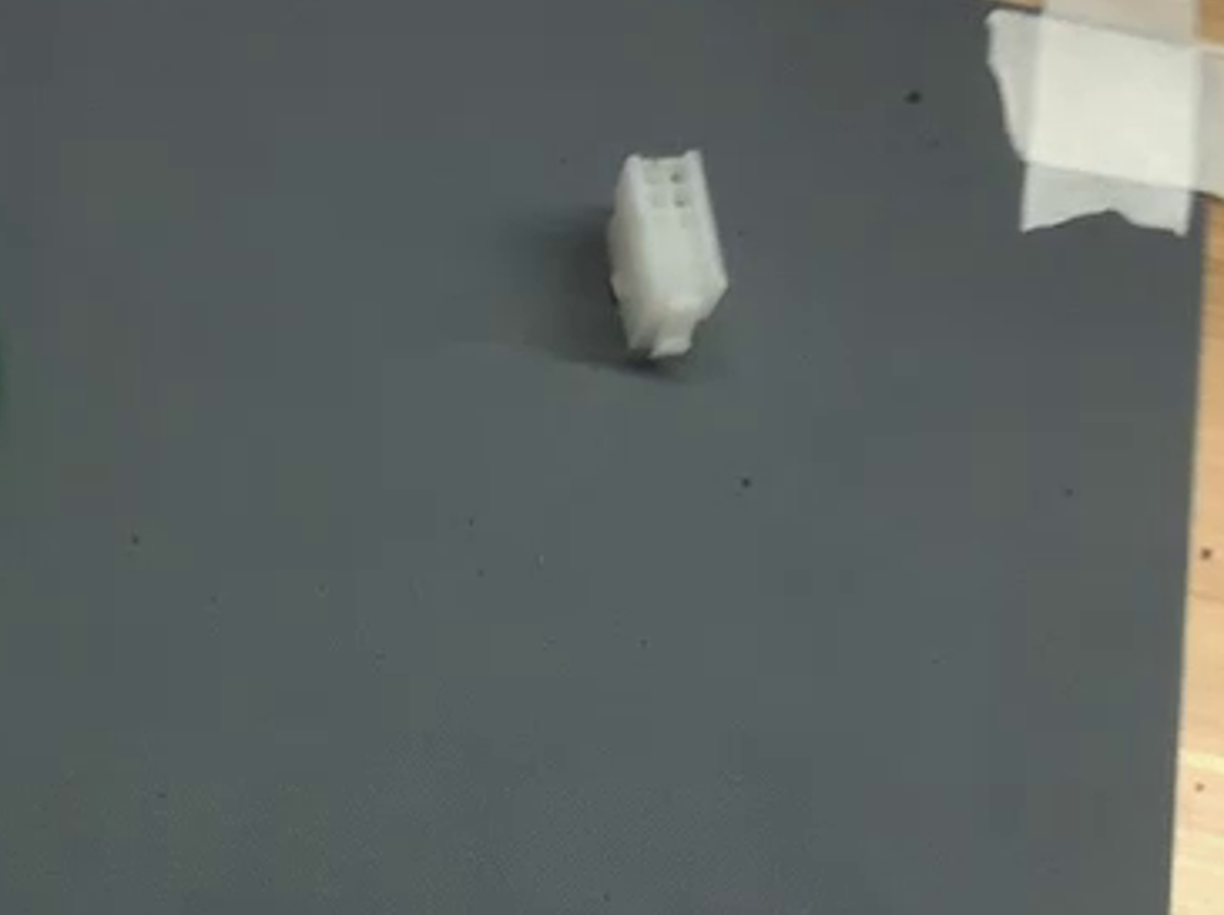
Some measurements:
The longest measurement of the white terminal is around 3 cm.
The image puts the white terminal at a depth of 33 cm.
